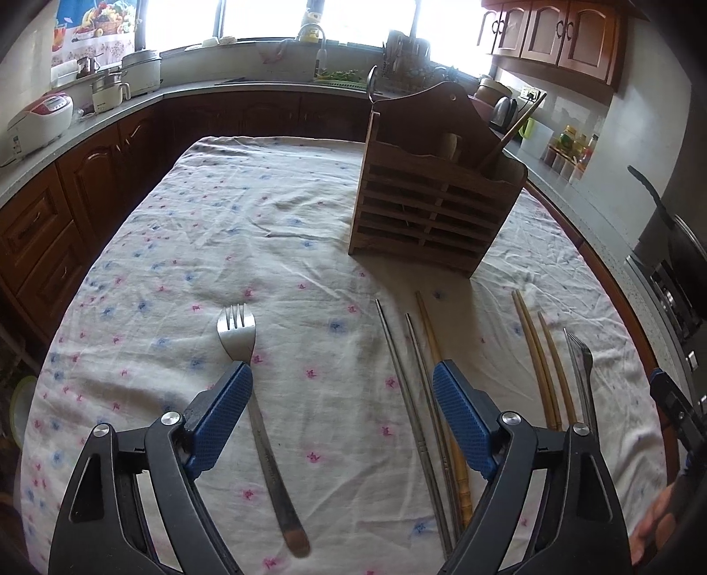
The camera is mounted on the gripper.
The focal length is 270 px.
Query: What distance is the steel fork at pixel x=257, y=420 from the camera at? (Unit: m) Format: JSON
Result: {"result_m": 0.151}
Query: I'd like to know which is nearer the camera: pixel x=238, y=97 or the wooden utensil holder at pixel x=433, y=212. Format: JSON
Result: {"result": "wooden utensil holder at pixel x=433, y=212"}
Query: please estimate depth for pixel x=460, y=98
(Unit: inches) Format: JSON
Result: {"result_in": 7.8}
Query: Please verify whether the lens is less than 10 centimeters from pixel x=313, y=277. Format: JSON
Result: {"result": false}
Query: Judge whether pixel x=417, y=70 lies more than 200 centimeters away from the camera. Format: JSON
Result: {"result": false}
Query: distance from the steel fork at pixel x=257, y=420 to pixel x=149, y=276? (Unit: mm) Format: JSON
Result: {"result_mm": 169}
